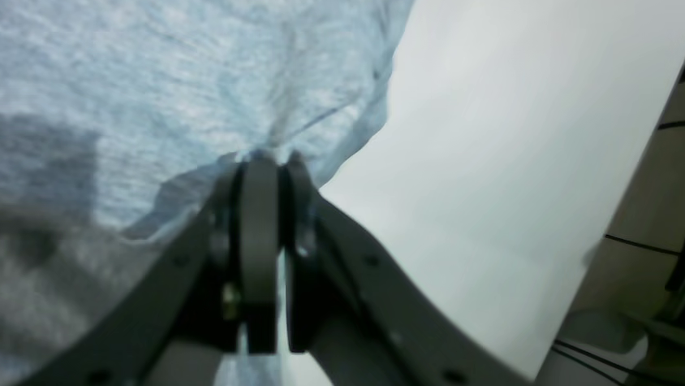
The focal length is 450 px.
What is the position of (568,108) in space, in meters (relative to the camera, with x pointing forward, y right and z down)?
(0.289, 0.137, -0.051)

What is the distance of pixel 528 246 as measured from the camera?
31.2cm

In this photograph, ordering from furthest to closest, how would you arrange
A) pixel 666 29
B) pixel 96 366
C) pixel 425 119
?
pixel 666 29, pixel 425 119, pixel 96 366

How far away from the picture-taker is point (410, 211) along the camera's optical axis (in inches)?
9.47

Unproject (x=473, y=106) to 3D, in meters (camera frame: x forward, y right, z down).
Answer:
(0.243, 0.068, -0.045)

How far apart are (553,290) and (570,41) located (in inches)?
7.07

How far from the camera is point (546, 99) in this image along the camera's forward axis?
10.82 inches

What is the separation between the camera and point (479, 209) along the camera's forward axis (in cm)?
27.1

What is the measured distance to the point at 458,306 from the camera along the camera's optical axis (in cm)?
29.1

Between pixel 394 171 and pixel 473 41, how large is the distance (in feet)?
0.242

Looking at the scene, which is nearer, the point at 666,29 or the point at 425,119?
the point at 425,119

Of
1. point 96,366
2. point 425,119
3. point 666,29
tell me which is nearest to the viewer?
point 96,366

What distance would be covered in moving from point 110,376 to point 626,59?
34.8 centimetres

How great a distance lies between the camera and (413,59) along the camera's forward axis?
0.696 feet

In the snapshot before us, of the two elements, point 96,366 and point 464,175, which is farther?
point 464,175

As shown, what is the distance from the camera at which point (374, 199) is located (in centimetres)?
22.4

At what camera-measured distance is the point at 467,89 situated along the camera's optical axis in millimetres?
237

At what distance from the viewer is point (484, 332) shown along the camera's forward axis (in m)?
0.315

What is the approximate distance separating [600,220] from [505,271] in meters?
0.103

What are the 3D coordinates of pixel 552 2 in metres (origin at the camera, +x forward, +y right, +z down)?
(0.253, 0.110, -0.100)

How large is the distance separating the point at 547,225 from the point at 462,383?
0.288 m

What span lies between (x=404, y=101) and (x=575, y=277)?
23.5 centimetres
